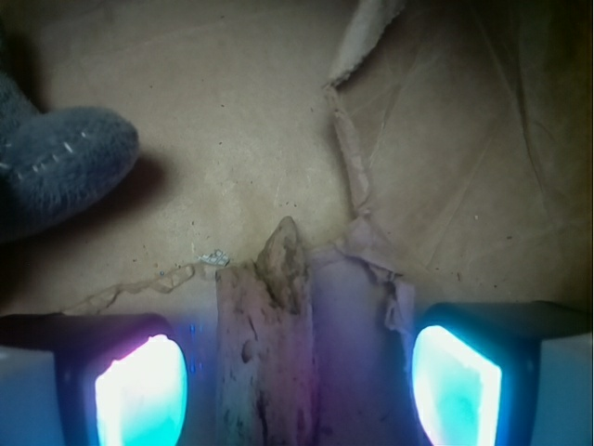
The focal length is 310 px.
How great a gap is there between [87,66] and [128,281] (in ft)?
0.176

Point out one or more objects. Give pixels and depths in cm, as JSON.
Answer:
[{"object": "wood chip", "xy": [264, 345], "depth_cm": 5.8}]

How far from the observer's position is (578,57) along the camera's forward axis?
62mm

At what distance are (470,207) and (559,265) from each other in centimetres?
2.9

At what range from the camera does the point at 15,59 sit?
70mm

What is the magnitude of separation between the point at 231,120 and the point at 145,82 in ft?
0.076

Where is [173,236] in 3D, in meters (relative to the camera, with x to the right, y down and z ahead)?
(-0.025, 0.002, 0.071)

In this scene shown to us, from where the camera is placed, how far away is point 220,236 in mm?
72

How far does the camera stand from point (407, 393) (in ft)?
0.233

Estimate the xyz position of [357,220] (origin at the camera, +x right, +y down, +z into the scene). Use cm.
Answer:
(1.7, -0.2, 6.7)

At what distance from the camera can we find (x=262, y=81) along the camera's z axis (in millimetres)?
74

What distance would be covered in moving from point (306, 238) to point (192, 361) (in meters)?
0.039

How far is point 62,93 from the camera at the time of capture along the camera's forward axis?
7.1cm

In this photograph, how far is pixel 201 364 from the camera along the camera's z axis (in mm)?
69

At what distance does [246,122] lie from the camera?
0.073 metres
